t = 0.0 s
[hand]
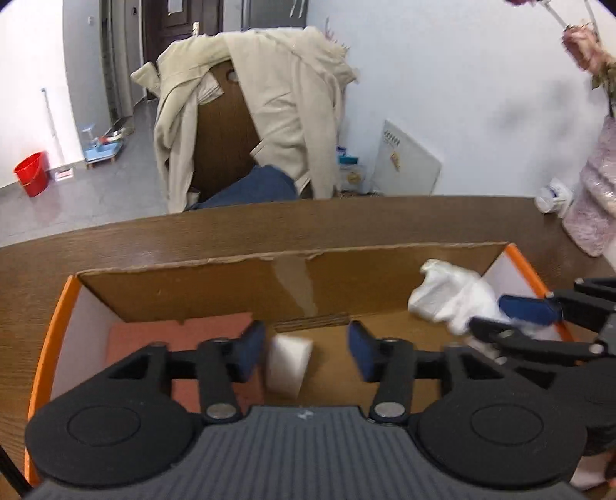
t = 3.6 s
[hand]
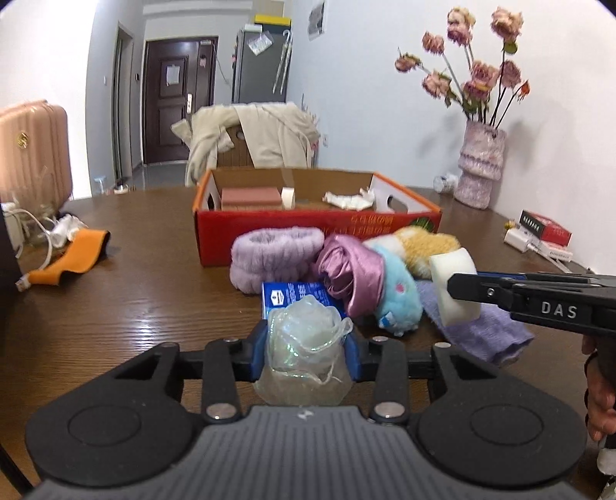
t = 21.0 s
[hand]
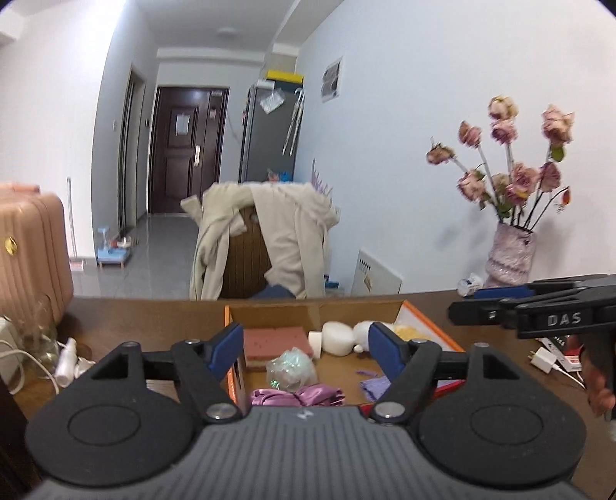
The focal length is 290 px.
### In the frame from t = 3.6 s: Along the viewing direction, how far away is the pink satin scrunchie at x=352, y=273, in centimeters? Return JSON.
{"answer_cm": 21.7}

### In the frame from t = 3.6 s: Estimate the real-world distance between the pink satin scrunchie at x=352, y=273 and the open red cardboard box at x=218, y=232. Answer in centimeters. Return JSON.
{"answer_cm": 15.8}

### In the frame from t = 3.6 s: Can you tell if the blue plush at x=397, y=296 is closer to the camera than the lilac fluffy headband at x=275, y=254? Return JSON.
{"answer": true}

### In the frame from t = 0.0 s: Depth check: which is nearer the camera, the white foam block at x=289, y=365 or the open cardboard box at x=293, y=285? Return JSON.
{"answer": "white foam block"}

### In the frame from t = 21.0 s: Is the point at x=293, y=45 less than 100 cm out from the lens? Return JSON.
{"answer": false}

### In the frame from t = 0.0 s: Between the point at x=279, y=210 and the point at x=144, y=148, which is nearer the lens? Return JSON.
{"answer": "point at x=279, y=210"}

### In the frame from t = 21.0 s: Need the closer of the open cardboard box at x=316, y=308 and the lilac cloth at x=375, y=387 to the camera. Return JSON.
{"answer": "lilac cloth"}

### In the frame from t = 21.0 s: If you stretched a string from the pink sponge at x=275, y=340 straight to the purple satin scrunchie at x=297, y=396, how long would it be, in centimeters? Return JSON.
{"answer_cm": 11.9}

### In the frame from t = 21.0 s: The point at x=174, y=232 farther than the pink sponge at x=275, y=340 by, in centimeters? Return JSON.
{"answer_cm": 295.3}

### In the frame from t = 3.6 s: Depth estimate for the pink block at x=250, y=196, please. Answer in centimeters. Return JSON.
{"answer_cm": 45.4}

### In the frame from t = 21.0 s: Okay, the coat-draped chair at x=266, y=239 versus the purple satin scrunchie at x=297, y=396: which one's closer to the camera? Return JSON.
{"answer": "purple satin scrunchie"}

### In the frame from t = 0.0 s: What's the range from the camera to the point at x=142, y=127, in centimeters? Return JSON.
{"answer_cm": 244.2}

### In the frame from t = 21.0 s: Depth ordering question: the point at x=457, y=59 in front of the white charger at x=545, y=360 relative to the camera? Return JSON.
{"answer": false}

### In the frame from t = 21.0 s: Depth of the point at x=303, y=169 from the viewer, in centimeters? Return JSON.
{"answer_cm": 259.4}

